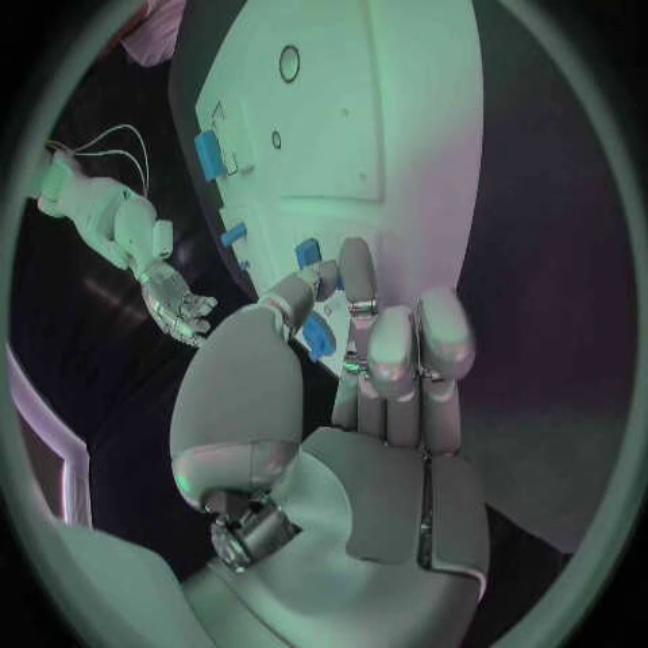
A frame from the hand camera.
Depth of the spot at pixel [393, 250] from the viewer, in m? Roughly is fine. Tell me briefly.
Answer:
Its depth is about 0.11 m.
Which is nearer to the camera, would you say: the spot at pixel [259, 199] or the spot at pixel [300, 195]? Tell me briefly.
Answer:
The spot at pixel [300, 195], I think.
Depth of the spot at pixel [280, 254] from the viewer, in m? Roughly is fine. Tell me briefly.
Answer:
It's roughly 0.22 m from the lens.
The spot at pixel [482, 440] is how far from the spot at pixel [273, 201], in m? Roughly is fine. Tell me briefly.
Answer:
Approximately 0.28 m.
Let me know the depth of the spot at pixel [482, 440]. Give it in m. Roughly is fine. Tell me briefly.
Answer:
It's roughly 0.12 m from the lens.
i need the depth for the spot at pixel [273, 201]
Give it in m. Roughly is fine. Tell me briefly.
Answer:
It's about 0.17 m away.
